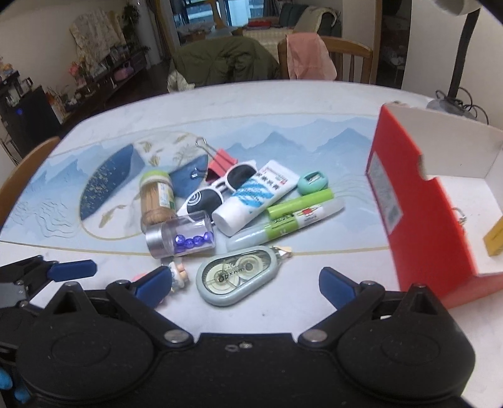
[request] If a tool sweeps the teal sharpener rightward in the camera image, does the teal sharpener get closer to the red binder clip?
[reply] No
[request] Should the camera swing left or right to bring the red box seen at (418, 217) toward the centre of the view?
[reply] Right
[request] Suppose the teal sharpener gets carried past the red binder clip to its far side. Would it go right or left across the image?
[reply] Left
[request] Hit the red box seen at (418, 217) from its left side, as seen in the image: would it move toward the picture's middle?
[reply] No
